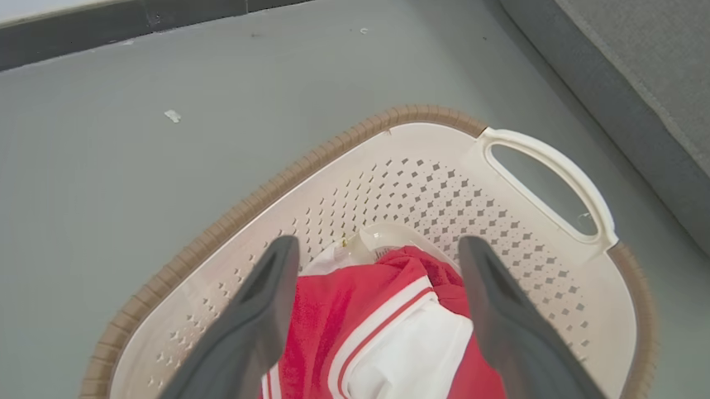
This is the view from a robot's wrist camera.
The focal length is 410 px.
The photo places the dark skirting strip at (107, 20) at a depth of 40.5 cm.
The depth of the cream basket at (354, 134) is 24.8 cm.
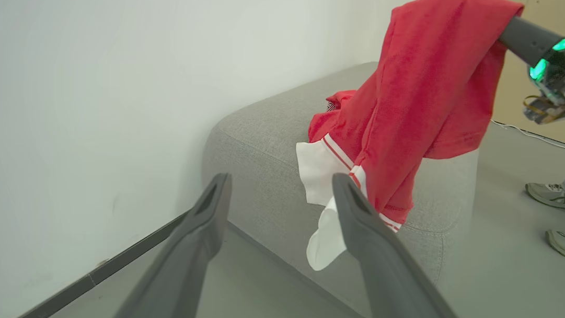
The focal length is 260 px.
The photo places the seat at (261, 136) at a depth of 51.7 cm.
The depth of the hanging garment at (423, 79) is 22.2 cm.
